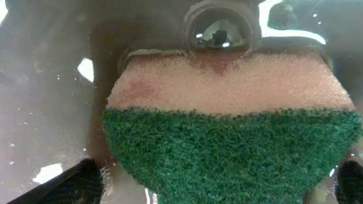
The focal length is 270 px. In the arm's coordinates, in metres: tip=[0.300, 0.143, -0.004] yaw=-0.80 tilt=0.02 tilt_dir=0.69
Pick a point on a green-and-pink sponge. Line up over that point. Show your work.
Green-and-pink sponge: pixel (227, 127)
Where the gripper would land: (217, 173)
Error right in the picture ≈ 0.002 m
Error up in the picture ≈ 0.034 m
Picture right, in the arm's axes = (cos(yaw), sin(yaw)) = (cos(-0.80), sin(-0.80)) = (0.697, -0.717)
Picture up, in the arm's axes = (-sin(yaw), cos(yaw)) = (0.717, 0.697)
Move = error right · picture right + error up · picture up = 0.002 · (0.697, -0.717) + 0.034 · (0.717, 0.697) = (0.026, 0.022) m
New position = tip + move = (0.300, 0.143) + (0.026, 0.022) = (0.326, 0.165) m
Length of the move = √(0.026² + 0.022²) = 0.034 m
Already lined up (within 0.02 m)? 0.034 ≥ 0.02, so no
